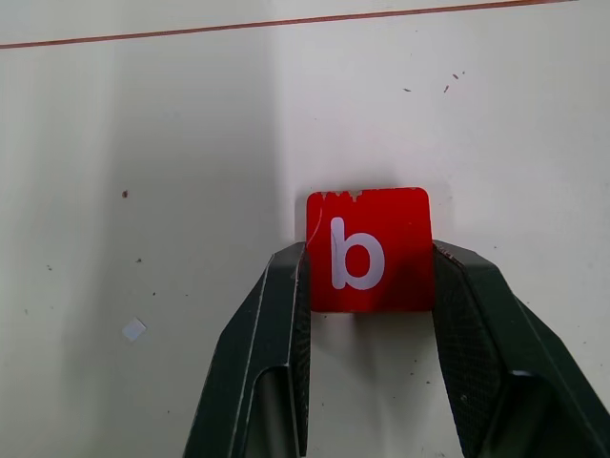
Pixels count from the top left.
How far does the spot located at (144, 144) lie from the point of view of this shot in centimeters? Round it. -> 12
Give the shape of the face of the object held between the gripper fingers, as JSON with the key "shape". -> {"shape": "square"}
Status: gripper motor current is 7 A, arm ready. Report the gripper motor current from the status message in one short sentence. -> The gripper motor current is 7 A.
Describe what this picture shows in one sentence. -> Two dark gripper fingers hold a small red block marked with a white letter b above a pale surface scattered with tiny specks.
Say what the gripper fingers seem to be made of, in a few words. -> Dark plastic or rubber
